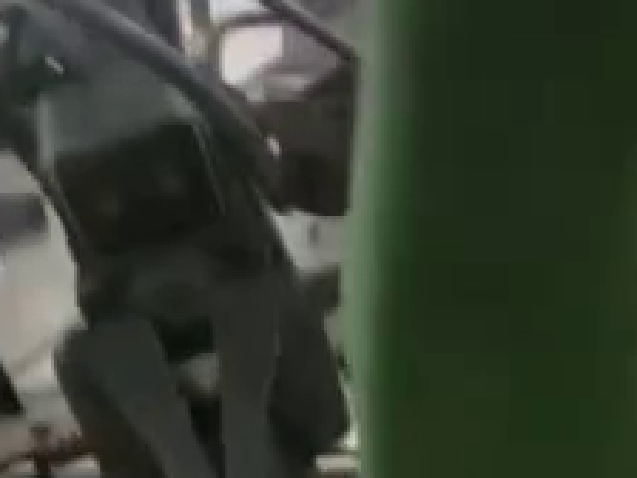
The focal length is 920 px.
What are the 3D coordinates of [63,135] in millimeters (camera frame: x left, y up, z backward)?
(77, 31, -282)

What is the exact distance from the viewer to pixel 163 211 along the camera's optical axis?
0.288m

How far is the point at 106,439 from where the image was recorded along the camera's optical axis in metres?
0.261

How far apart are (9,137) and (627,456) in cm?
28.4

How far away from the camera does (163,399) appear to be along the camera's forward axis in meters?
0.257

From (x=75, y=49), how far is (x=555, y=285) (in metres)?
0.286

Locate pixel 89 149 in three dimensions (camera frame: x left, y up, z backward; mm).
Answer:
(67, 26, -275)

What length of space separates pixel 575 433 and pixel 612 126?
0.021 meters

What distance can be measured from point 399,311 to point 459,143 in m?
0.012

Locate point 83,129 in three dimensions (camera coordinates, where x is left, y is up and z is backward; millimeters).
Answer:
(70, 32, -281)

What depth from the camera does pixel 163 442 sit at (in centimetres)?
24.6

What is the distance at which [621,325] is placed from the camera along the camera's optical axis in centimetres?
5.8

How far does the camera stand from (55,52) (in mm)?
313

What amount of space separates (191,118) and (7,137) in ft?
0.241

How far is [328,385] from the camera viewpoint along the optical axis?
280 millimetres

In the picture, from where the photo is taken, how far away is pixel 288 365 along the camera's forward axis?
0.271 metres

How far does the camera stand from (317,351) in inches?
11.02
